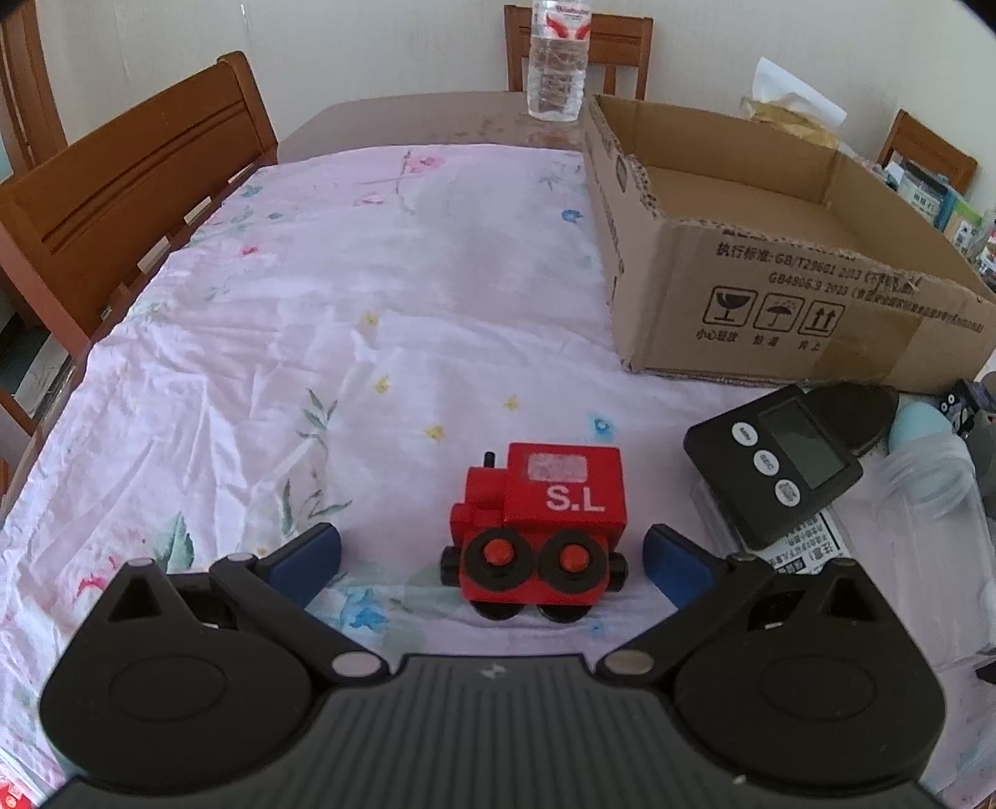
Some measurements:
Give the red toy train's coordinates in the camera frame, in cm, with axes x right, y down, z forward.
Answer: [1.2, 3.1, 12.5]
